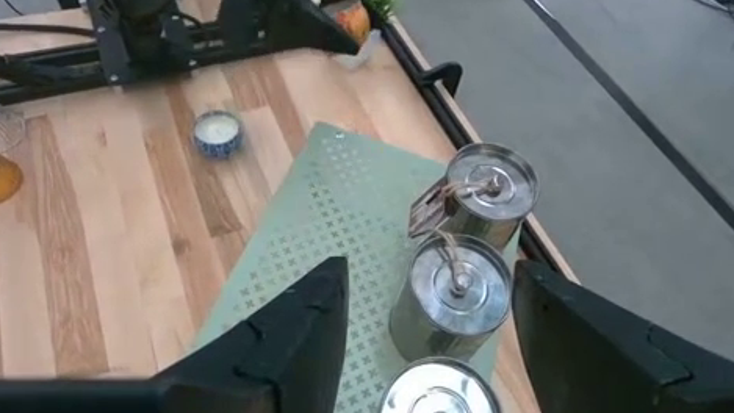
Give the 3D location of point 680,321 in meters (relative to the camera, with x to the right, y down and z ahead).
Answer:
(1.015, 0.373, 1.611)

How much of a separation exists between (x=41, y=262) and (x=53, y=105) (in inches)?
9.34

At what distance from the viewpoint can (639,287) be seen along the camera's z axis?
1663 mm

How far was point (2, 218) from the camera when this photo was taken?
1.948 ft

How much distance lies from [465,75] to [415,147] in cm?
153.2

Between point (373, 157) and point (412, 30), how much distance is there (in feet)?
6.30

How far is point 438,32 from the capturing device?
2280mm

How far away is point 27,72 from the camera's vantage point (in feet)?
2.16

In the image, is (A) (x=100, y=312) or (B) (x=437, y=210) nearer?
(B) (x=437, y=210)

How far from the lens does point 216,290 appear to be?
0.58 meters

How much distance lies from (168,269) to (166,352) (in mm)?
95

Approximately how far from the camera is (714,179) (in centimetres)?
197.4

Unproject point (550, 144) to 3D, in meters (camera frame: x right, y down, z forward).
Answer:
(0.724, -0.244, 1.972)

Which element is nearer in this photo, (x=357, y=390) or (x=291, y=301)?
(x=291, y=301)

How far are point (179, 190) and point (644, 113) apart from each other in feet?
6.93

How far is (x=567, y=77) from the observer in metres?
2.21

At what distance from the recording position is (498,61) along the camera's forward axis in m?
2.21

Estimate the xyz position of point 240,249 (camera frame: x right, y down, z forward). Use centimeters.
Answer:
(-14.9, 5.0, 60.5)

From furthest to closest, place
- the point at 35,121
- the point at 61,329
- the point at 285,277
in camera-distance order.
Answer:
the point at 35,121
the point at 61,329
the point at 285,277

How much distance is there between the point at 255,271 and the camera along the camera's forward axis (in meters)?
0.43

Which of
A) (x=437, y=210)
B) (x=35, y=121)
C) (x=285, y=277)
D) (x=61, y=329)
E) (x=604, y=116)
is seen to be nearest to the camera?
(x=437, y=210)

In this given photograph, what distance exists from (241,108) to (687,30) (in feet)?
8.83

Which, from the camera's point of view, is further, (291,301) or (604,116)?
(604,116)
